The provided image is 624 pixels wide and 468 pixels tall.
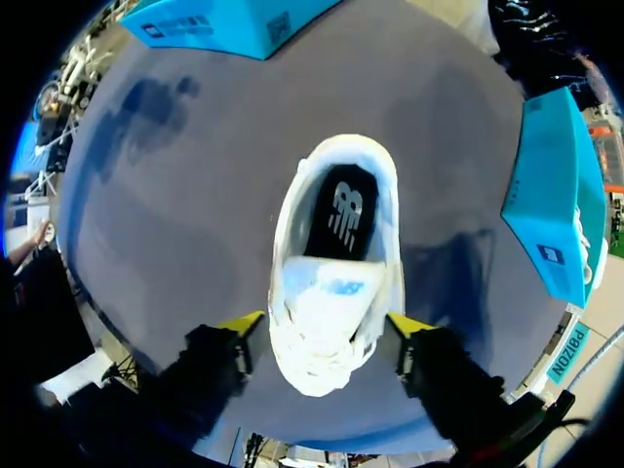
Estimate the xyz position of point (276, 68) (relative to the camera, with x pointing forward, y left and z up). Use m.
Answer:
(0.192, 0.064, 0.222)

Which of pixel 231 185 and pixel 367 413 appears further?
pixel 367 413

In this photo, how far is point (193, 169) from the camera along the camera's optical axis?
21.0 cm

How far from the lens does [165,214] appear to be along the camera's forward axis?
0.712 feet

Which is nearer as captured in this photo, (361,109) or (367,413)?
(361,109)

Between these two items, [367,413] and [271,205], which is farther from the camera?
[367,413]

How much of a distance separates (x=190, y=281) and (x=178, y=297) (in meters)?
0.042

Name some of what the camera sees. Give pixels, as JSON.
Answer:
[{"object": "tongue", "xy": [322, 293]}]

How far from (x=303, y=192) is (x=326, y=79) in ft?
0.574

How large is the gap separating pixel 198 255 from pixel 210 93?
22.3 centimetres

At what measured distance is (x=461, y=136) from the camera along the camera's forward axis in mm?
213

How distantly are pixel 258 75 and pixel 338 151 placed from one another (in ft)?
0.675

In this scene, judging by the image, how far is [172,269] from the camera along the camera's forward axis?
229 mm

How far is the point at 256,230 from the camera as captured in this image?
0.225 m

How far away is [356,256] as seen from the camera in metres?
0.183

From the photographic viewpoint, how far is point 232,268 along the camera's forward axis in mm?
231

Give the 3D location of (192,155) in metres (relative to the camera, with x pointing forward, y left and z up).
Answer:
(0.207, 0.171, 0.108)

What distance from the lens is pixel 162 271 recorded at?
0.229 metres
